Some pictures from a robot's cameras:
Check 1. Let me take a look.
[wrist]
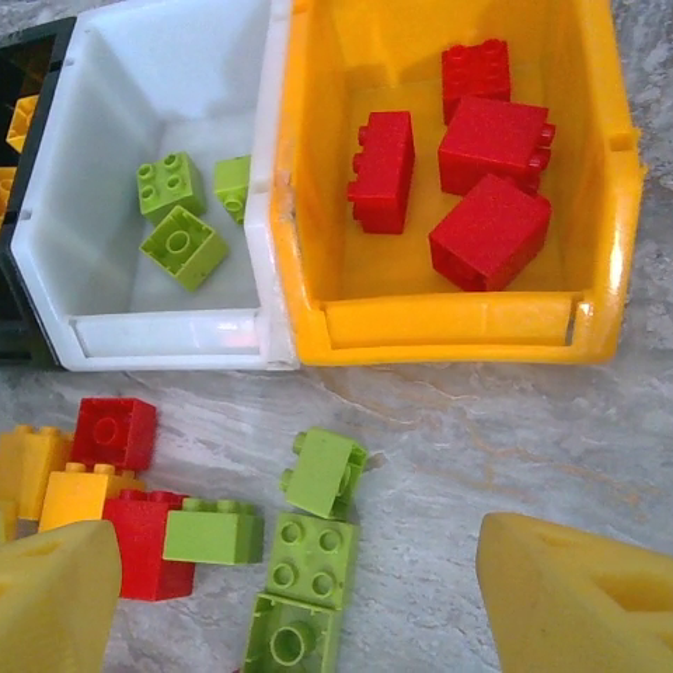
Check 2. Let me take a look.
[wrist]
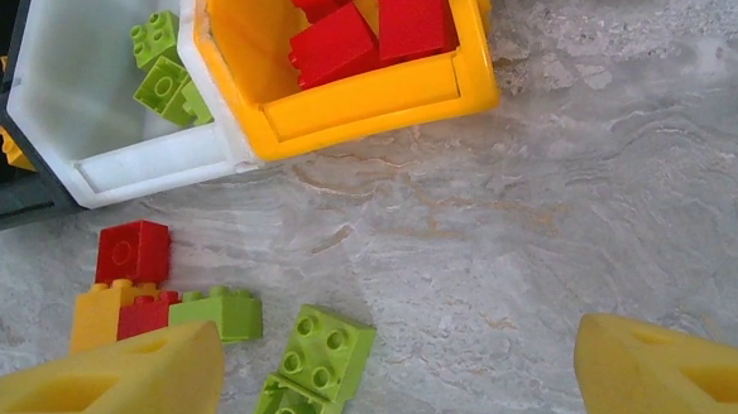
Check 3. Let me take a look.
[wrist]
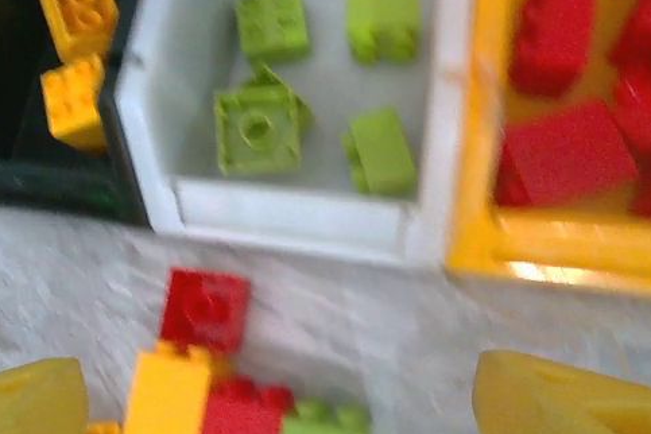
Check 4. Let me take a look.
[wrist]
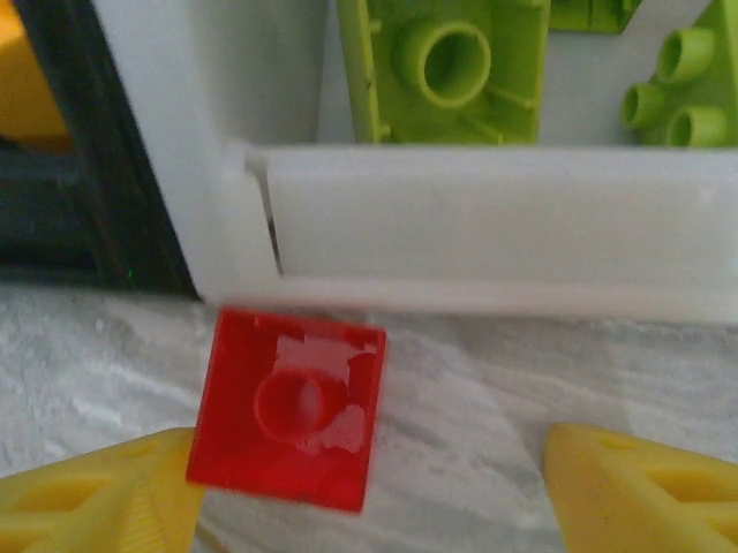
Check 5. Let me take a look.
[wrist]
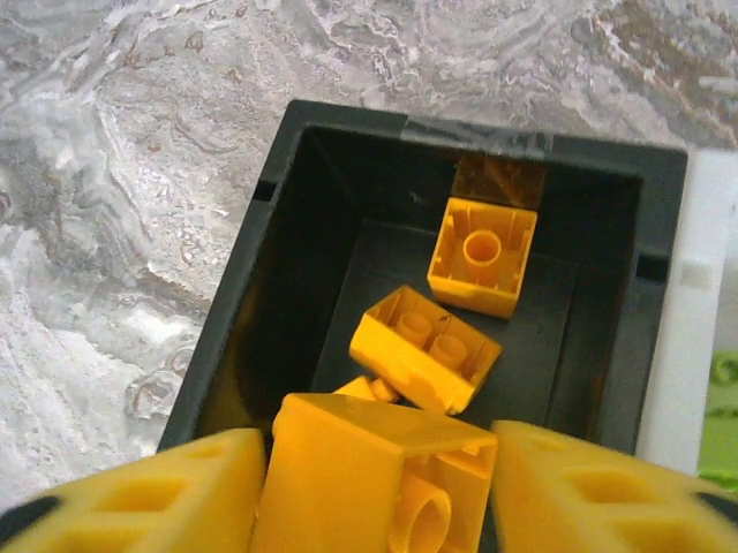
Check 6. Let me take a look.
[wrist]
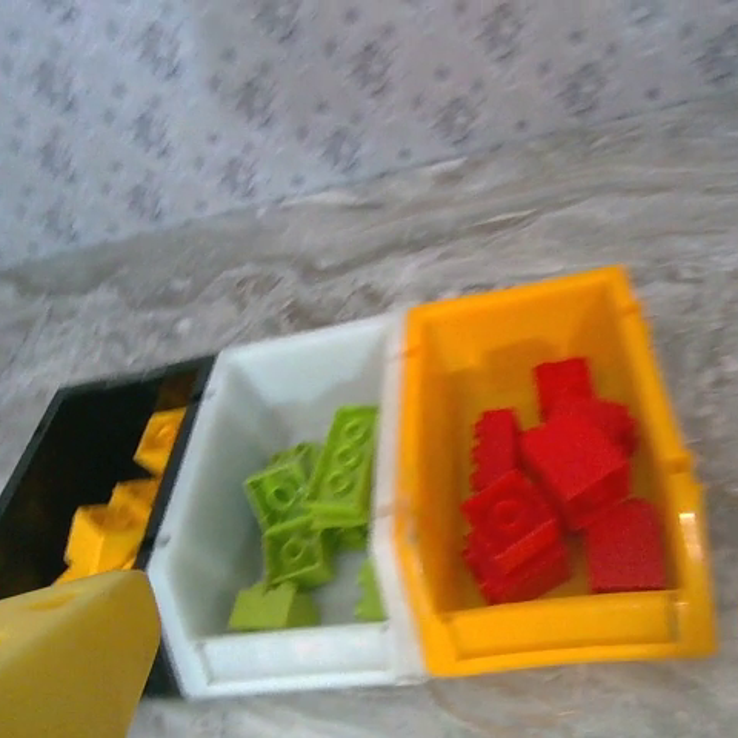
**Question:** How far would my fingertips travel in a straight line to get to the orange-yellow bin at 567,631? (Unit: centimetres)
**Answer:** The gap is 17.0 cm.

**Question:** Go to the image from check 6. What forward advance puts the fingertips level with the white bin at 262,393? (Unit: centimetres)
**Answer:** Approx. 26.8 cm.

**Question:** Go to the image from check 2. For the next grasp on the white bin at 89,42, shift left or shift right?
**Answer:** Left, no doubt.

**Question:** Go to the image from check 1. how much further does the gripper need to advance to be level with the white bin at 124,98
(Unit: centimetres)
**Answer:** The white bin at 124,98: 26.3 cm.

